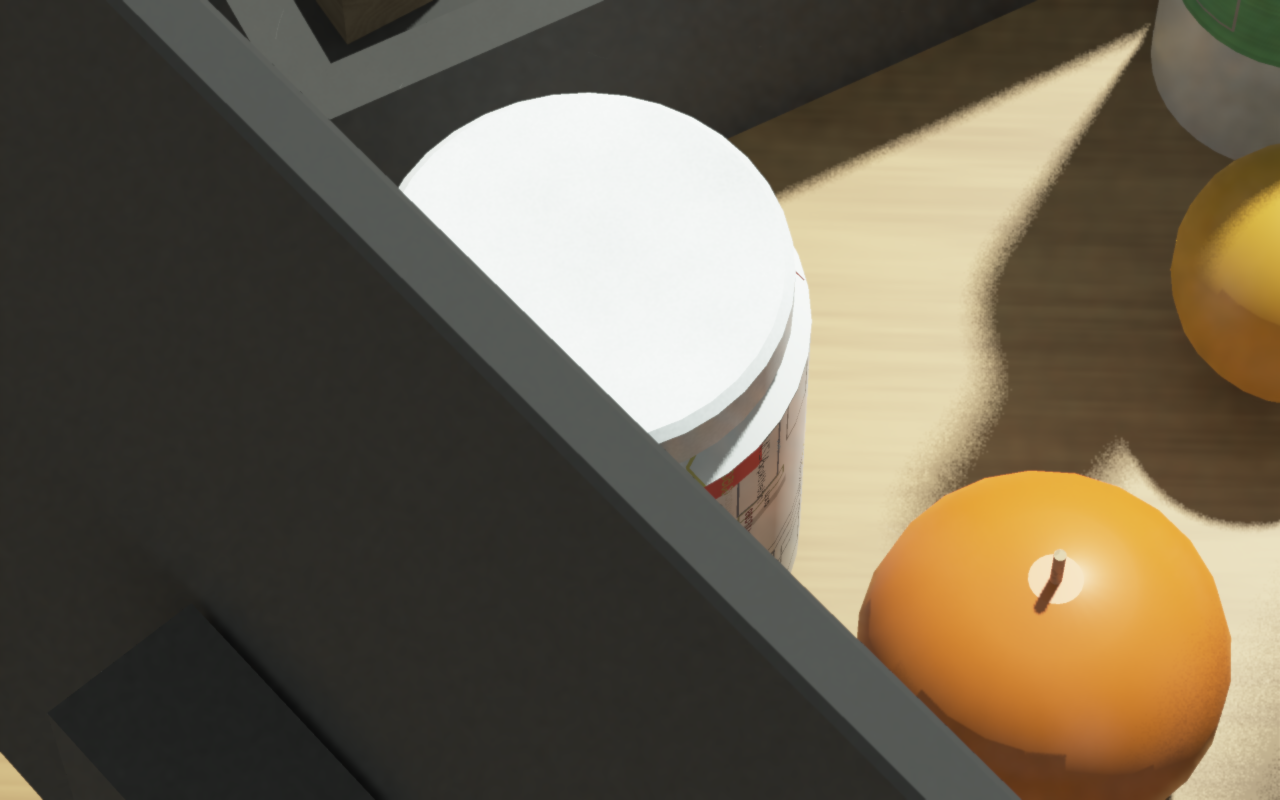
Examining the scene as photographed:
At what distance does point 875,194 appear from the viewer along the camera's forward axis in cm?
93.2

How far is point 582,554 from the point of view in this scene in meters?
0.422

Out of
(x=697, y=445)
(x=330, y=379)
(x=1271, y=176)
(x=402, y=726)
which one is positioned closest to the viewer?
(x=330, y=379)

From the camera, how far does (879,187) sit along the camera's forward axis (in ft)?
3.062

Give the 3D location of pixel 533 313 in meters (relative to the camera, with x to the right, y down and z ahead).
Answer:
(-0.020, -0.016, 0.789)

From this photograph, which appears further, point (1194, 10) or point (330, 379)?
point (1194, 10)

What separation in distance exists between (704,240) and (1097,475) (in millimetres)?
140

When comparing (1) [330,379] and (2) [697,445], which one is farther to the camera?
(2) [697,445]

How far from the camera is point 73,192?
49.3 centimetres

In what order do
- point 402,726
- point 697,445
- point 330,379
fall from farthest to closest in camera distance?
point 697,445 > point 402,726 > point 330,379

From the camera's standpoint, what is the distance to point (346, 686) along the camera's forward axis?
1.757 ft

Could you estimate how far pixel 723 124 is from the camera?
0.934 m

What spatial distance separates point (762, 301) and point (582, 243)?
0.037 m

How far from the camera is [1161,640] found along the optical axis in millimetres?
806

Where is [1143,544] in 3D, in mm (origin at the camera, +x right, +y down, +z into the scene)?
(99, 28, 815)

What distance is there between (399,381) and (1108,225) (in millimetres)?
511

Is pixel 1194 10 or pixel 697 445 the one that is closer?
pixel 697 445

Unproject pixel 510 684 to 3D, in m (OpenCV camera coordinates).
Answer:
(-0.015, 0.033, 0.473)

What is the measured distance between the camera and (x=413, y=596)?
0.483 meters

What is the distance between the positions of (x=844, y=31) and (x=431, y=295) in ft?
1.706

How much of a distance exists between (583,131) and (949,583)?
0.114 m

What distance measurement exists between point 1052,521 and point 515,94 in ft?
0.507

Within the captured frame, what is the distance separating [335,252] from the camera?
0.426 m
